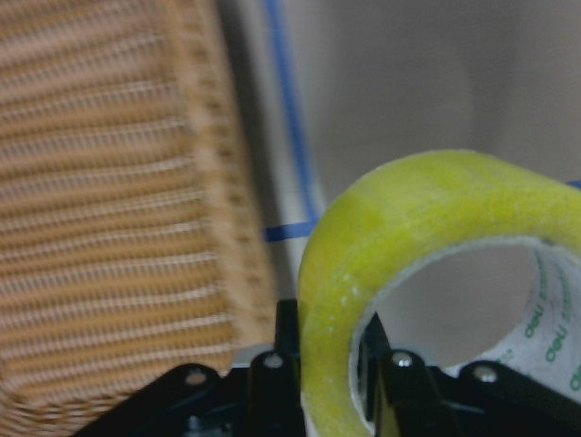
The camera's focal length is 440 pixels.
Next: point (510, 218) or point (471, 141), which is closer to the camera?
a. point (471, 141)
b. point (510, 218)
b.
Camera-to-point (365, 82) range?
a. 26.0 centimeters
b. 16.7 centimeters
a.
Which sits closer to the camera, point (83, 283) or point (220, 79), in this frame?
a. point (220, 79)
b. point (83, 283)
a.
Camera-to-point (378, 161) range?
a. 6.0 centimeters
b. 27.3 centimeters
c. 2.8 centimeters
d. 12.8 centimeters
b.
